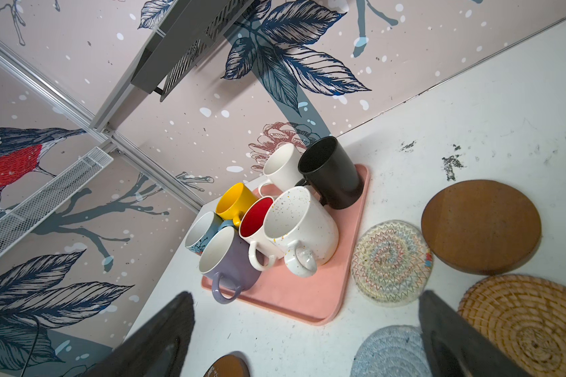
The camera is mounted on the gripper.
The lateral correction needed for the rattan coaster at (543, 326) is to the right.
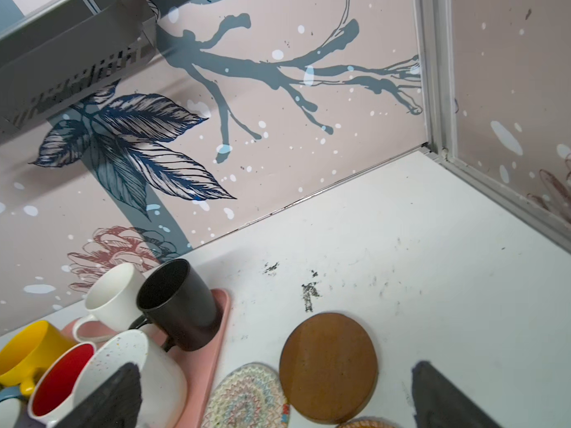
The lateral correction needed for the brown disc at (327, 367) is to the right.
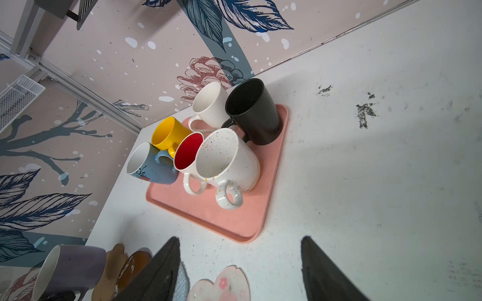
The lateral correction needed for the pale lavender-blue cup at (70, 271) is to the left.
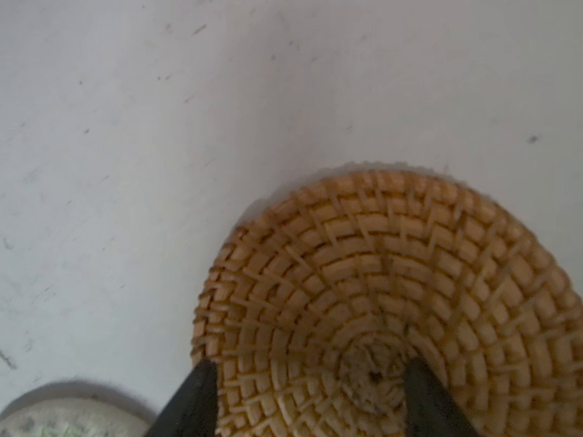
The lateral correction needed for the golden rattan coaster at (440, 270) is to the right.
